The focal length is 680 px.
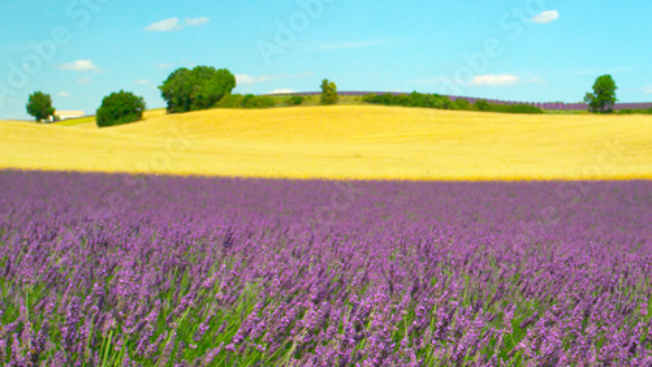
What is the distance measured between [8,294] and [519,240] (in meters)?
3.26

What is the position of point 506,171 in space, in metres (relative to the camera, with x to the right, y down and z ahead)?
(5.06, -0.34, 18.44)

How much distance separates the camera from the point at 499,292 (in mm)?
3039

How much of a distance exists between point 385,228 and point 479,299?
101 inches

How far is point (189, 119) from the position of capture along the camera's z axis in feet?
132

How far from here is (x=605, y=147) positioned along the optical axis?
24714 millimetres

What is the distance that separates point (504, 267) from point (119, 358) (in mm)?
1985

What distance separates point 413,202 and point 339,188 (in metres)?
2.86

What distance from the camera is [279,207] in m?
7.86

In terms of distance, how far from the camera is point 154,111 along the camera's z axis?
55.8 meters

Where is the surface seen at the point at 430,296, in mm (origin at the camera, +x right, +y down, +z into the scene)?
(445, 477, 2836)

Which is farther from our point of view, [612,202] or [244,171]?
[244,171]

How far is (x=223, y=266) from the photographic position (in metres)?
2.99

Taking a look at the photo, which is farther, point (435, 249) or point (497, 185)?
point (497, 185)

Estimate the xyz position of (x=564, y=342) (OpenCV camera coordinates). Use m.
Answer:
(0.91, 0.61, 2.50)

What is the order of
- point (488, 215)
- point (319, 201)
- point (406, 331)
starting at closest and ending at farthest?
1. point (406, 331)
2. point (488, 215)
3. point (319, 201)

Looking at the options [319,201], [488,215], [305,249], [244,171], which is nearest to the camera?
[305,249]

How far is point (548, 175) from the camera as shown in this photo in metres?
17.3

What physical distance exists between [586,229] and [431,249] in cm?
249

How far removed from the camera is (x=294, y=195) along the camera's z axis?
9748 mm

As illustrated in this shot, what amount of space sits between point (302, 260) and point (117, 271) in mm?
812

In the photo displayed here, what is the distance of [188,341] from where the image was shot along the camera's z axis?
2.61m

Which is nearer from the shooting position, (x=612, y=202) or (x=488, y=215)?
(x=488, y=215)
